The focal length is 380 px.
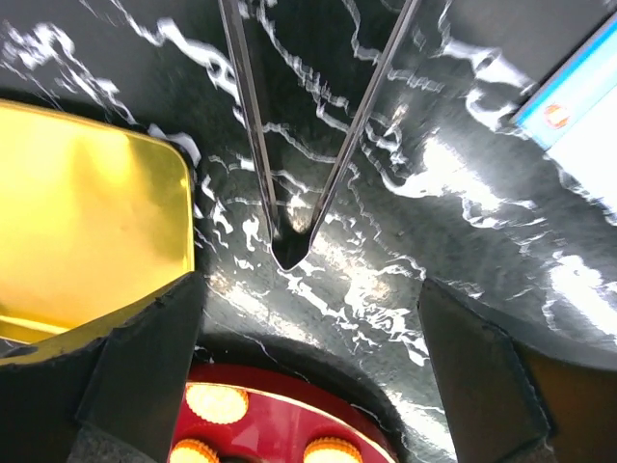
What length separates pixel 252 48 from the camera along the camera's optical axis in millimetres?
180

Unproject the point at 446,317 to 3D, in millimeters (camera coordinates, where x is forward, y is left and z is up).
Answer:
(118, -42, -26)

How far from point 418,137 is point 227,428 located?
27.7 cm

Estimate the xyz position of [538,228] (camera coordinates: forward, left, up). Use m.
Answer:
(0.205, -0.124, 0.004)

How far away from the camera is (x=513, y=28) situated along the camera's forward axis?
0.538 ft

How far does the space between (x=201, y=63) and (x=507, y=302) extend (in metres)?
0.22

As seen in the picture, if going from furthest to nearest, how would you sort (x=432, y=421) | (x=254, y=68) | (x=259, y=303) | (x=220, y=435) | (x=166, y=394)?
(x=220, y=435)
(x=432, y=421)
(x=259, y=303)
(x=254, y=68)
(x=166, y=394)

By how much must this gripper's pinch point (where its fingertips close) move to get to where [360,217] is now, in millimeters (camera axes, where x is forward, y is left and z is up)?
(65, -29, 30)

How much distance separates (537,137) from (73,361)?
199mm

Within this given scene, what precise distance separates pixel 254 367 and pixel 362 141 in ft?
0.58

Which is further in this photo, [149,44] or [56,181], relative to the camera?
[56,181]

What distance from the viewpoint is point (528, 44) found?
0.17m

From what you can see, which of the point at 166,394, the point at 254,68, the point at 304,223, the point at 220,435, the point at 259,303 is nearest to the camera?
the point at 166,394

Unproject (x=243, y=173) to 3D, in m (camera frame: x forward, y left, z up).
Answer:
(0.211, 0.038, 0.035)

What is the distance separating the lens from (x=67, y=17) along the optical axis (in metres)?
0.18

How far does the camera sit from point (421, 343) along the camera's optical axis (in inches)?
9.95

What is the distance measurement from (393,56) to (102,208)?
18.9 cm

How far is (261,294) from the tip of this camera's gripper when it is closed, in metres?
0.11

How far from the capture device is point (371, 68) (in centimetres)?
17.8

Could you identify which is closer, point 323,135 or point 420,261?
point 323,135

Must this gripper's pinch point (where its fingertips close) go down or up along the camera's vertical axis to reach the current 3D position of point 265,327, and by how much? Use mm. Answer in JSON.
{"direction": "down", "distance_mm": 44}

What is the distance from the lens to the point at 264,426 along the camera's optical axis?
30.9cm

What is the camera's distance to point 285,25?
0.571 ft

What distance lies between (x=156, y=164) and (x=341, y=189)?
0.347ft

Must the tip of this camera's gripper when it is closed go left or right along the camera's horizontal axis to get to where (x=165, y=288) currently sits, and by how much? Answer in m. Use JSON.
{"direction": "left", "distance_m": 0.048}

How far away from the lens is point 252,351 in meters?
0.27

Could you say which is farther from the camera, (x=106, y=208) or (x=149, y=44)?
(x=106, y=208)
